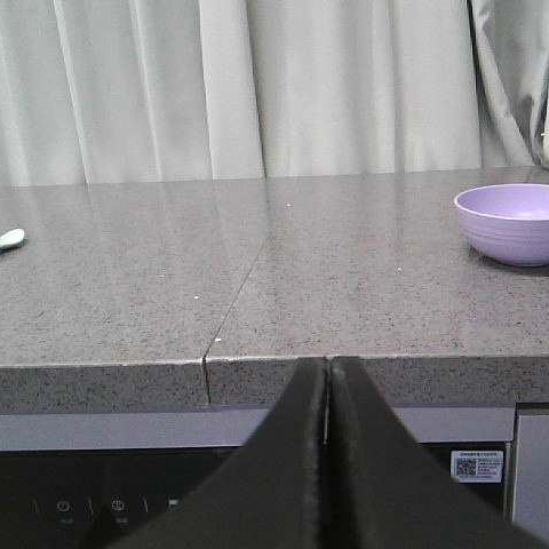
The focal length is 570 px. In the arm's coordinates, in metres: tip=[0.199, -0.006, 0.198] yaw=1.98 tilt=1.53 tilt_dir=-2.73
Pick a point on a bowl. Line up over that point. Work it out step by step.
Bowl: at (519, 223)
Spot straight below the gripper: below the picture
Offset right in the picture ≈ 0.166 m
Offset up in the picture ≈ 0.366 m
Picture right, in the arm's axes = (cos(yaw), sin(yaw)) = (cos(1.98), sin(1.98)) = (-0.398, 0.917)
Picture up, in the arm's axes = (-sin(yaw), cos(yaw)) = (-0.917, -0.398)
Move = offset right * picture right + offset up * picture up = 0.166 * (-0.398, 0.917) + 0.366 * (-0.917, -0.398) = (-0.402, 0.007) m
Target = tip + move = (0.199, -0.006) + (-0.402, 0.007) = (-0.203, 0.001) m
Distance to move = sqrt((-0.402)^2 + 0.007^2) = 0.402 m
Already lined up (within 0.02 m)? 0.402 >= 0.02, so no
